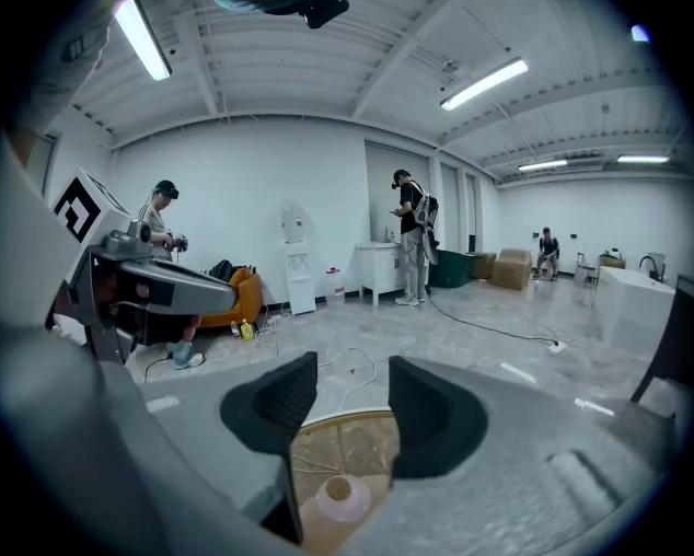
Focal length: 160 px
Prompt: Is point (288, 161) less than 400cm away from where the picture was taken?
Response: Yes

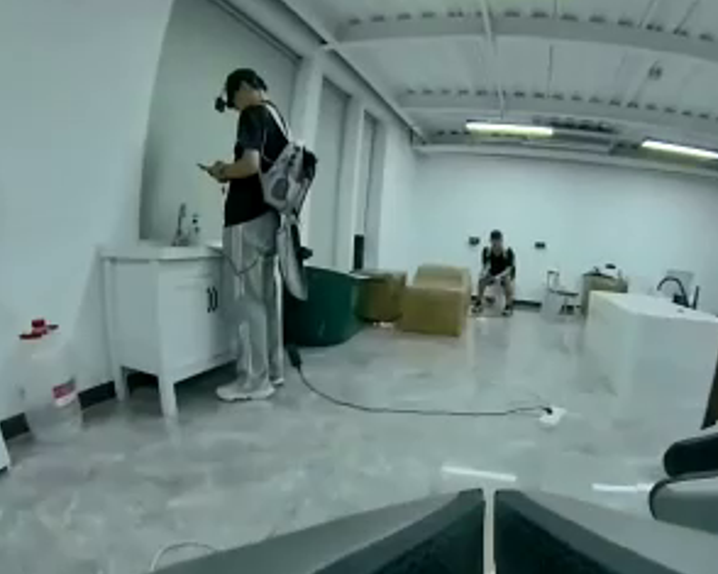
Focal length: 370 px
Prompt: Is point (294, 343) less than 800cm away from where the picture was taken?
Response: Yes

